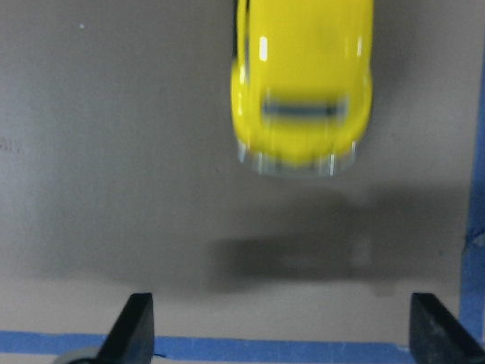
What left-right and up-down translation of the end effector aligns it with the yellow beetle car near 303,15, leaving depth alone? Slide 0.2 inches right and 4.0 inches up.
